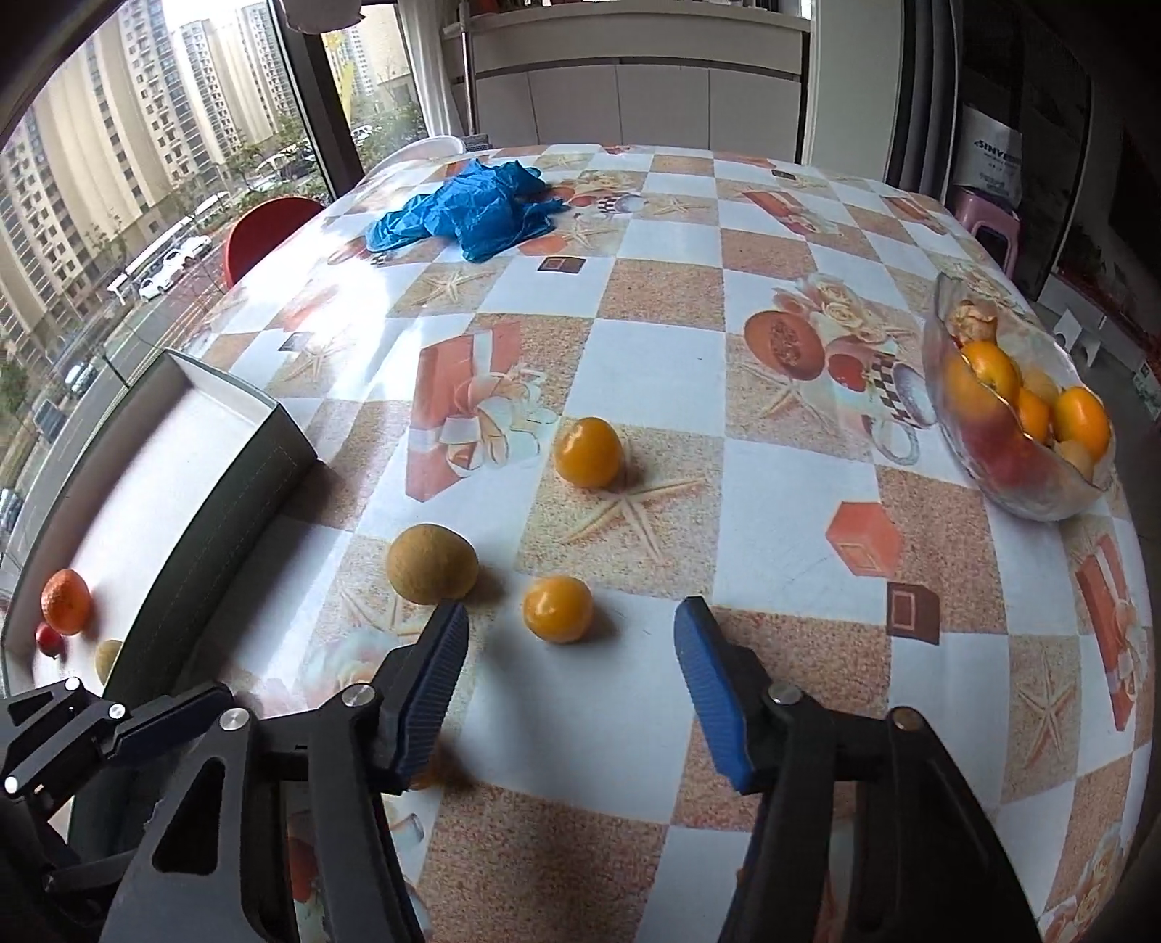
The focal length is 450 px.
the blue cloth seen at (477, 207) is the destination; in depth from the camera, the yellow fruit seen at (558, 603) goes farther
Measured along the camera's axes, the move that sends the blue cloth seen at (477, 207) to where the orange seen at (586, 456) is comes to 0.07 m to the right, 0.18 m down and 0.11 m back.
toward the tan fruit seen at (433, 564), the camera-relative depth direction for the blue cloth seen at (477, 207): closer
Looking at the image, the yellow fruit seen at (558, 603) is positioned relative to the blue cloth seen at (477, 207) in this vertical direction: down.
